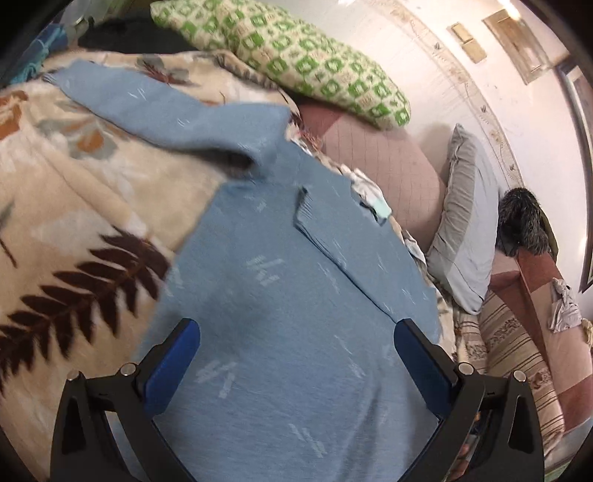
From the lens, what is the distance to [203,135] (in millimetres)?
203

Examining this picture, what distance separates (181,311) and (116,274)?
0.178 ft

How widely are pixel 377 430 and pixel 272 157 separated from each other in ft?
1.10

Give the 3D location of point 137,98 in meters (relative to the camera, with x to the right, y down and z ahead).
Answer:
(-0.201, -0.186, 0.194)

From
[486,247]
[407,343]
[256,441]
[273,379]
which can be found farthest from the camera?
[486,247]

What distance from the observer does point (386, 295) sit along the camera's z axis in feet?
1.15

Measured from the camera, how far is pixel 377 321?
297 millimetres

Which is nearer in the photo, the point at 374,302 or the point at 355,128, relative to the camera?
the point at 374,302

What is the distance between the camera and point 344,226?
369 mm

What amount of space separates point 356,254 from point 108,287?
323mm

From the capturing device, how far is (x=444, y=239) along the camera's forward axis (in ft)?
1.76

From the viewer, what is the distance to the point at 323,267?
276mm

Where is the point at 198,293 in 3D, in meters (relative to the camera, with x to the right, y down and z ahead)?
(-0.068, 0.036, 0.146)

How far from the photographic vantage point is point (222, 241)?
0.19 m

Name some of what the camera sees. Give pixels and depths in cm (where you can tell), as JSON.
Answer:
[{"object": "sweater", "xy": [297, 334], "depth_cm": 19.1}, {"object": "bed", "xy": [56, 185]}]

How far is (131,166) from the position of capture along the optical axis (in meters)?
0.16

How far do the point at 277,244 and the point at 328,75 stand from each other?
1.274ft

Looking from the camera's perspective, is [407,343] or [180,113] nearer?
[407,343]
